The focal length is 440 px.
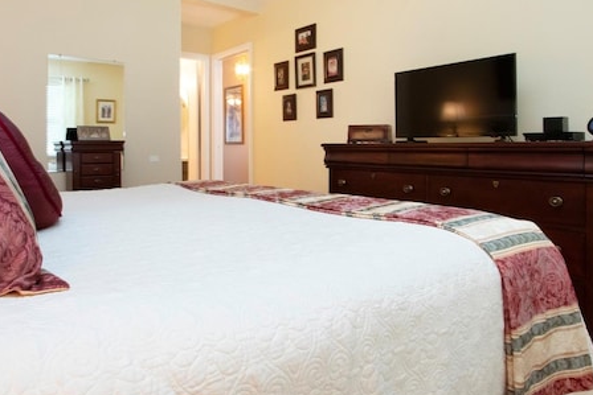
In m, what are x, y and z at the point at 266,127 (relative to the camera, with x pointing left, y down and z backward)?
(0.38, -0.86, -5.34)

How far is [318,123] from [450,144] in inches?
81.1

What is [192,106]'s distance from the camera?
21.3ft

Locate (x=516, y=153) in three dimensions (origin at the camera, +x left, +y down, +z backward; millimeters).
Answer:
(-1181, -240, -2524)

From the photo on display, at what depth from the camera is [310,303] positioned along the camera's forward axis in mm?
826

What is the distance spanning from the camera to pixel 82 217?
1585 mm

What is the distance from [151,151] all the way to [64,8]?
1.61 m

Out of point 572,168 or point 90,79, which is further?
point 90,79

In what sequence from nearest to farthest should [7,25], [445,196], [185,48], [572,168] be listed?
[572,168] < [445,196] < [7,25] < [185,48]

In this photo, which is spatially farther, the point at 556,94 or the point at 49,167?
the point at 49,167

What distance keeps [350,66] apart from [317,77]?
0.45 meters

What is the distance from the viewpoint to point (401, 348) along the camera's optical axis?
94cm

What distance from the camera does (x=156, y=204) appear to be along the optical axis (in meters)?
1.95

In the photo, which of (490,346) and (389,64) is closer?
(490,346)

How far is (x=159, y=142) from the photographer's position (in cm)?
464

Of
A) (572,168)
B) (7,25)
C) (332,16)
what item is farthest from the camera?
(332,16)

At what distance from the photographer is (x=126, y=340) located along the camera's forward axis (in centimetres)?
63

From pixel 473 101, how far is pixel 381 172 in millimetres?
763

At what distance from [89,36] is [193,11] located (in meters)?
1.70

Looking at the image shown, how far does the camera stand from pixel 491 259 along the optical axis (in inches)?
48.2

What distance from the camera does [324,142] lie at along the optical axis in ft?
15.3

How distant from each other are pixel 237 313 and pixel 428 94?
3.03 m

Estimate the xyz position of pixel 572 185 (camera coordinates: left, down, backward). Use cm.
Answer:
(-134, -6, -232)
